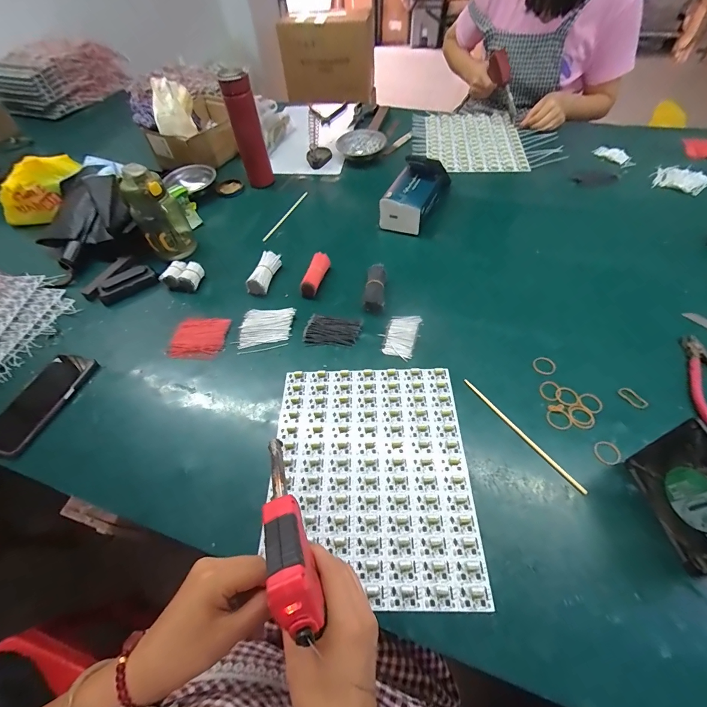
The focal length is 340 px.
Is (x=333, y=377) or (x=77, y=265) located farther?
(x=77, y=265)

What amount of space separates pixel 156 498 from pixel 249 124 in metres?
0.744

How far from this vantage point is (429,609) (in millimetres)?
343

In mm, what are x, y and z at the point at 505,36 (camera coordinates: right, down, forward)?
(397, -824, 894)

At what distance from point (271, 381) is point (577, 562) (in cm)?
43.3

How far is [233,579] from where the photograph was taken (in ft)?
0.946

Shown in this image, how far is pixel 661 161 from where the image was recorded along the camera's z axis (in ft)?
2.562

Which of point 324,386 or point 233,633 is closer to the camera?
point 233,633

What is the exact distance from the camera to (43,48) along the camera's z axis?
1.117 metres

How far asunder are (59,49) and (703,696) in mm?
1978

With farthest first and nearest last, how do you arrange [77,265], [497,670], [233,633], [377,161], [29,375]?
[377,161] > [77,265] > [29,375] > [497,670] > [233,633]

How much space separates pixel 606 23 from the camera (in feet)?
2.729

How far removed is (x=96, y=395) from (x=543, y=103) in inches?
46.36

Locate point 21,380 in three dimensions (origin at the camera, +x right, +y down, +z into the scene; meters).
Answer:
(-0.520, 0.043, 0.538)

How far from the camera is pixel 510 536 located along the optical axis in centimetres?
38.6

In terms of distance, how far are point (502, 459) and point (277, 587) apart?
12.40 inches

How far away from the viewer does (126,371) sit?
1.788ft

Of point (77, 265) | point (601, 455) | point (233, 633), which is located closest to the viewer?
point (233, 633)

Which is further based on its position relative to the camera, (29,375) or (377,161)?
(377,161)

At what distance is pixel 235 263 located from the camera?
688 millimetres

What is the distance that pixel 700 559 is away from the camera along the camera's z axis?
337 mm

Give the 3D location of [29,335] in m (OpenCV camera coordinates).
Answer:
(-0.552, -0.030, 0.585)

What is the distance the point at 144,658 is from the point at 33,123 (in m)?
1.599
